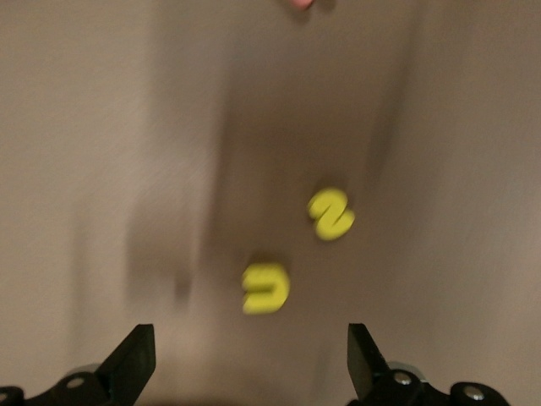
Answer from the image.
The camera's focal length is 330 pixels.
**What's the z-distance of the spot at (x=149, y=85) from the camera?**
6.2 in

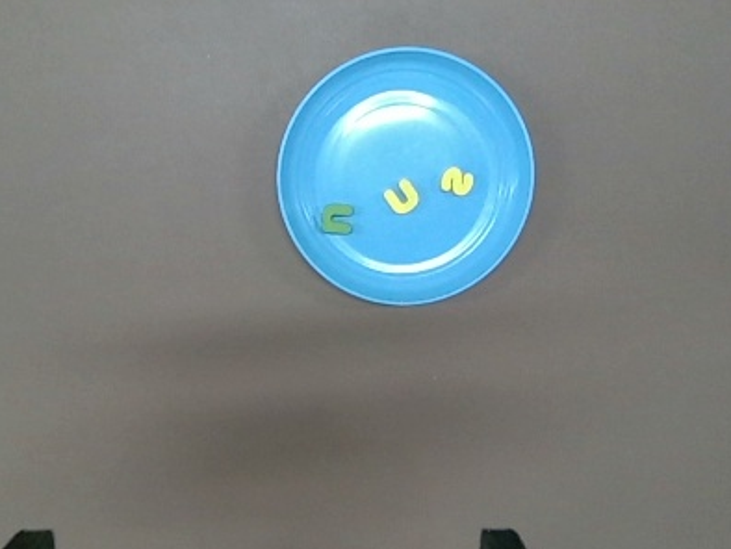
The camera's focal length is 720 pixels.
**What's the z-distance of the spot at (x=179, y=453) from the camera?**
23.8 in

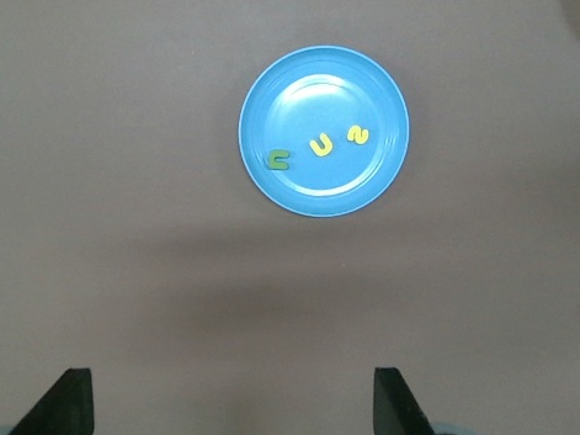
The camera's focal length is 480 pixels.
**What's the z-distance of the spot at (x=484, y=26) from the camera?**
21.9 in

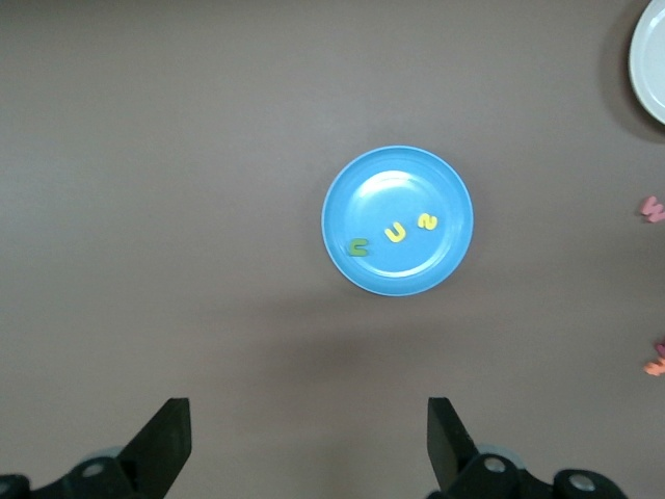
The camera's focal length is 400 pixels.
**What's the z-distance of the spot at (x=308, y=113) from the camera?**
21.0 in

